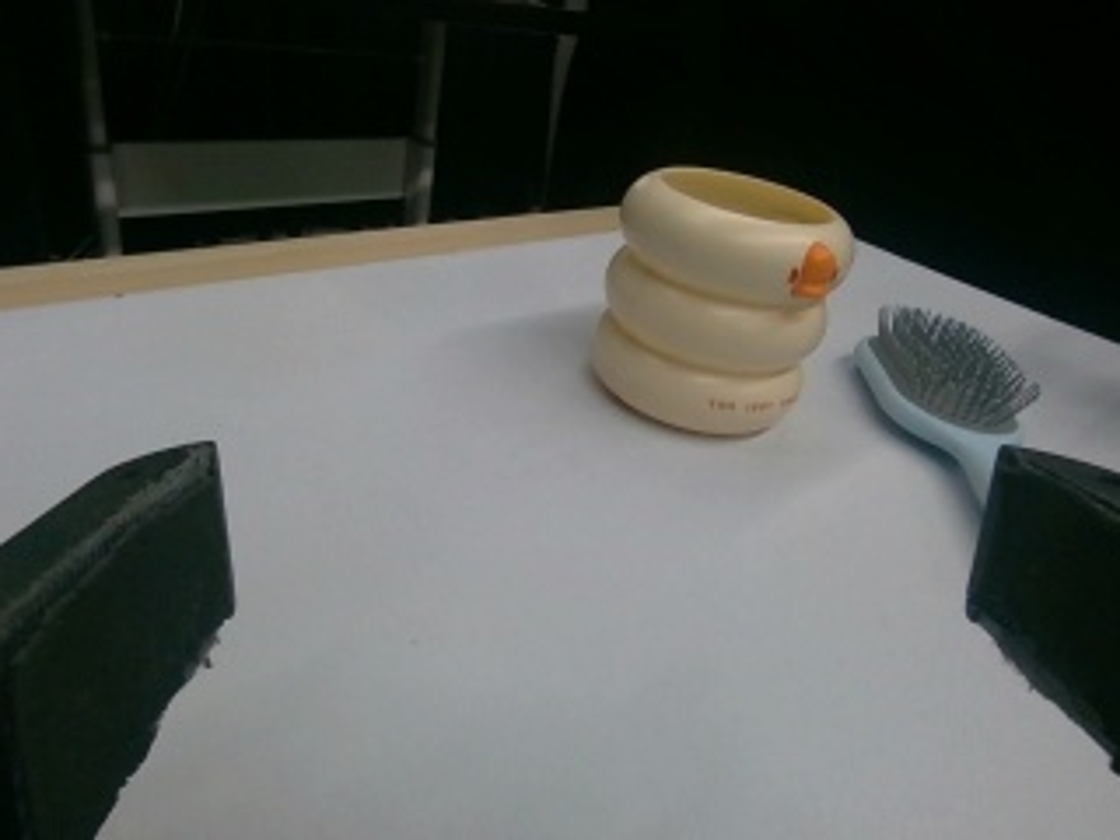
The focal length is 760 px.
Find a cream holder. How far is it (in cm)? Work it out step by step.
Location: (729, 264)
Endpoints: (608, 275), (825, 329)
Apparent size = sqrt((825 - 608)^2 + (329 - 275)^2) = 224 px
Physical size: about 9.7 cm
Distance = focal length * physical size / apparent size = 760 * 9.7 / 224 = 32.9 cm
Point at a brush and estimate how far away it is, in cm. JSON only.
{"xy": [950, 390], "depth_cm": 37.4}
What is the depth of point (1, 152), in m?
1.16
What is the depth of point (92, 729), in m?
0.06
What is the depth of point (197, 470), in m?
0.08
